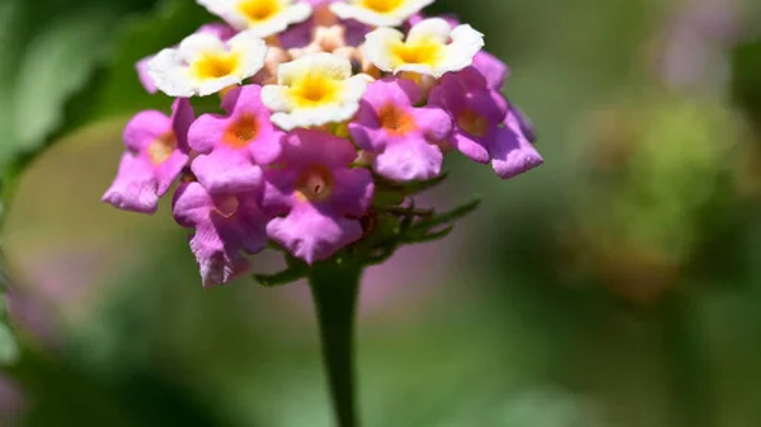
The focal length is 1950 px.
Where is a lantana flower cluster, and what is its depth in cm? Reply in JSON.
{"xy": [313, 110], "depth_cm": 12.2}
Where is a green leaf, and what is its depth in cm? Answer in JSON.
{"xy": [44, 24], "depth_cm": 17.3}
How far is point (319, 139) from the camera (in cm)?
12.4
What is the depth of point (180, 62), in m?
0.132
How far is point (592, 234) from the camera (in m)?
0.197
